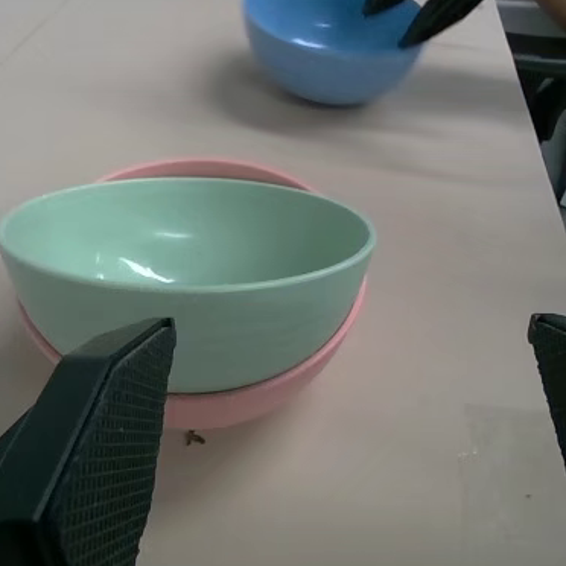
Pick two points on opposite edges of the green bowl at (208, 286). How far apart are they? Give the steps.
Physical size: about 11.2 cm
Endpoints: (14, 286), (359, 286)
Size in pixels = 359 - 14 = 345 px
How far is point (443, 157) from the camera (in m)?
0.401
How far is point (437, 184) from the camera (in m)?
0.380
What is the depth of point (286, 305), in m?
0.179
